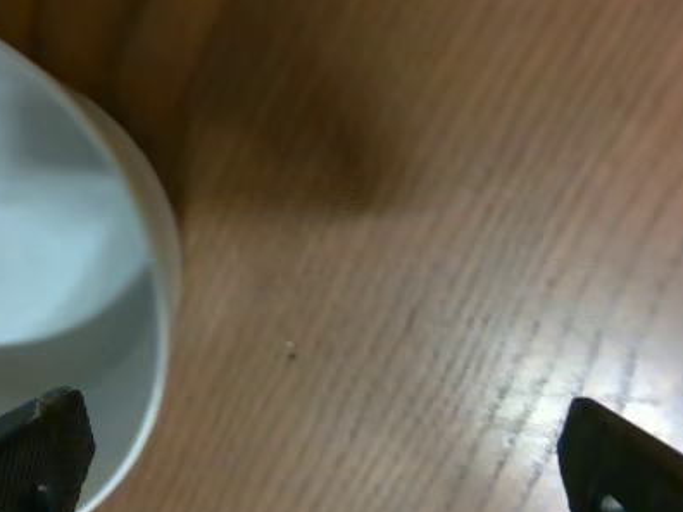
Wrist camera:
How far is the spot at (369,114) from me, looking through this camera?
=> 5.6 in
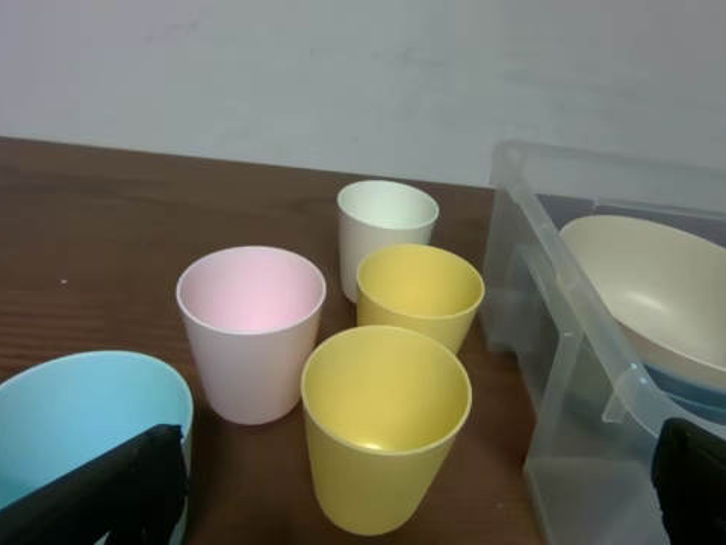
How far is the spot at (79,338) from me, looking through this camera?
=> 13.3 in
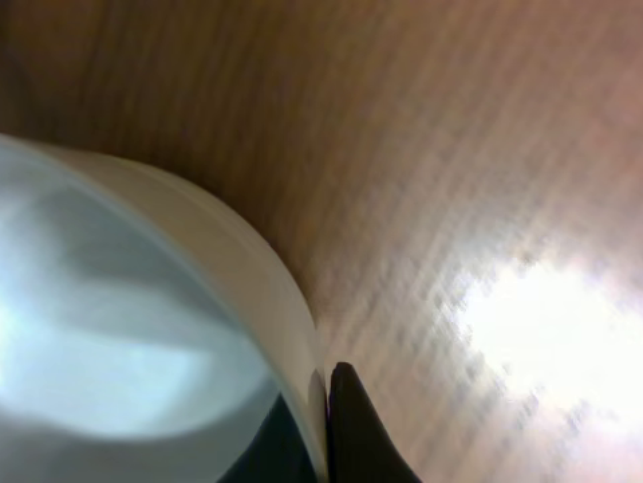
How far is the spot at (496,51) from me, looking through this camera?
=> 3.4 in
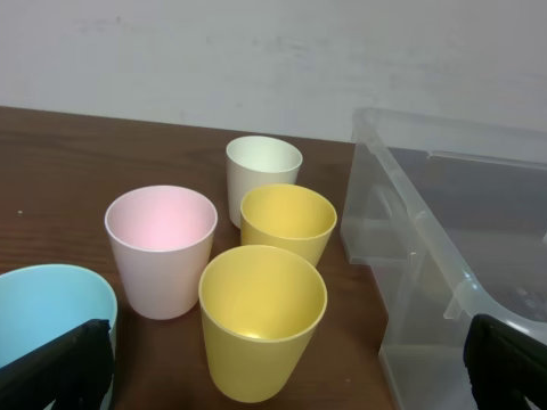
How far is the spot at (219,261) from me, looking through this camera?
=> 9.2 in
